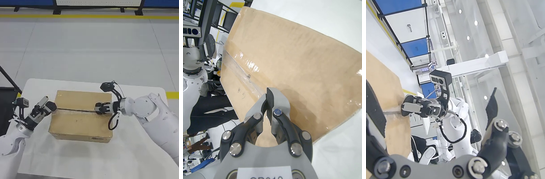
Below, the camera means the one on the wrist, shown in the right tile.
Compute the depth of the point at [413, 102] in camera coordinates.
32.7 centimetres.
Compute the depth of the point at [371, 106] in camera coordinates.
8.5 centimetres.
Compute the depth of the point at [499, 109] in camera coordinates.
9.8 centimetres.
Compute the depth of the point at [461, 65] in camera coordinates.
749.0 centimetres.
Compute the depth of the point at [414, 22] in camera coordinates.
317.3 centimetres.
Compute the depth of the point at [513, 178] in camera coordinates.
7.8 centimetres.
